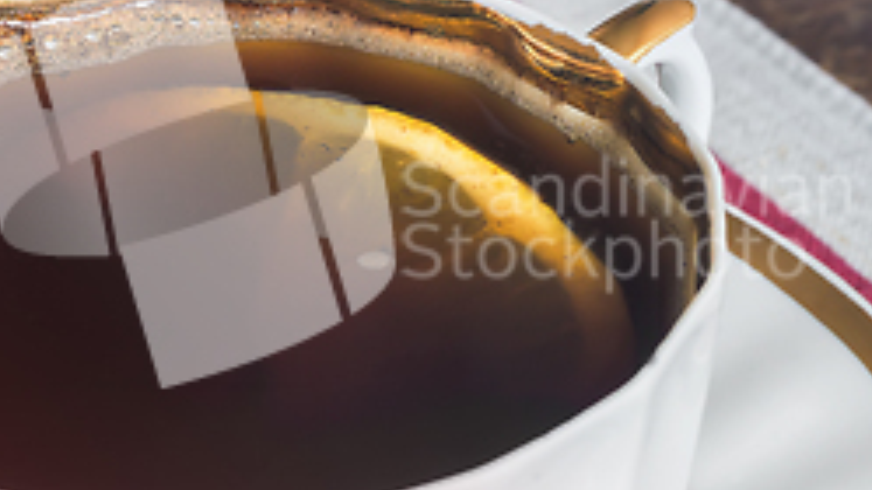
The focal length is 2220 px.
* **the black coffee at pixel (260, 421) depth value:** 6.7 inches
